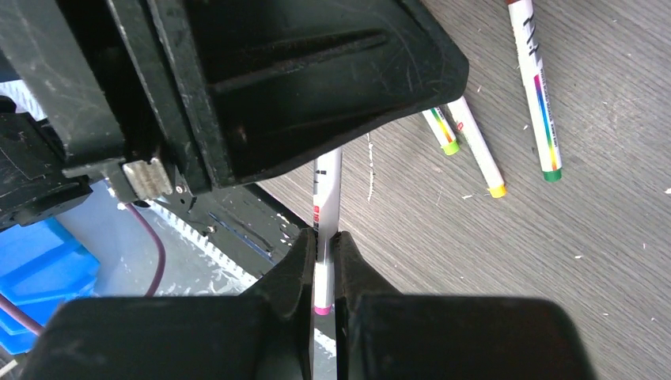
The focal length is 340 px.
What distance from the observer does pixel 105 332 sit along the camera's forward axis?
0.032m

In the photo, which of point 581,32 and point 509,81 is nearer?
point 581,32

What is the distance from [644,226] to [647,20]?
112mm

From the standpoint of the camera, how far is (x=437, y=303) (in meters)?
0.034

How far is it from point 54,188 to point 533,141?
341mm

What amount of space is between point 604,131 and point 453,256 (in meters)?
0.126

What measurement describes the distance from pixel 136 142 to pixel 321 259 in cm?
5.9

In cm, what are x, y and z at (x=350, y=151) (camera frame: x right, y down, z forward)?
(1.4, -3.2, 25.5)

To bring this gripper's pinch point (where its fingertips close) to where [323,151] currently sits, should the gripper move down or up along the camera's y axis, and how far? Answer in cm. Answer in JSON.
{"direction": "up", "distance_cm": 2.9}

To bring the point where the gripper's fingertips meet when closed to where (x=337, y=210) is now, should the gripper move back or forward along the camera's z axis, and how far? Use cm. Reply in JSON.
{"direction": "back", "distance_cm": 1.9}

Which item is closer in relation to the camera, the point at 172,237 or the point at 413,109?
the point at 413,109

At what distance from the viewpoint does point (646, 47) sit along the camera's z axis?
160 mm

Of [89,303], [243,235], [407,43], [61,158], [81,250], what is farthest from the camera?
[81,250]

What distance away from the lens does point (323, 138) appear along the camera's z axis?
0.297ft

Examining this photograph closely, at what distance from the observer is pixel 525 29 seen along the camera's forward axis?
0.547 feet

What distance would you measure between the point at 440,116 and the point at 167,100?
174mm

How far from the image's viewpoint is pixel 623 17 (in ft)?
0.518

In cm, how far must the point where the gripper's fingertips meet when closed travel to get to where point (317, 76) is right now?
8.0

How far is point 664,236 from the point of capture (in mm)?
193

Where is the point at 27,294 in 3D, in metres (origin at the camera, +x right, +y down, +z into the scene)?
(-0.412, 0.135, 0.459)

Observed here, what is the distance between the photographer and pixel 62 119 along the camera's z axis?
61 mm

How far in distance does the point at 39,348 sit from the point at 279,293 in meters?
0.050

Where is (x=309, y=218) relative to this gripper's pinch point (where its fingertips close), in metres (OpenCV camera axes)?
(-0.016, 0.004, 0.157)

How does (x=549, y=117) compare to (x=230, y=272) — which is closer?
(x=549, y=117)

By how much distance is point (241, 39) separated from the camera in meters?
0.074

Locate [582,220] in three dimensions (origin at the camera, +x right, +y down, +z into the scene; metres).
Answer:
(0.154, 0.016, 0.208)

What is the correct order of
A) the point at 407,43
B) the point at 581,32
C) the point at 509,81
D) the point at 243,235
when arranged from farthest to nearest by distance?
the point at 243,235 → the point at 509,81 → the point at 581,32 → the point at 407,43
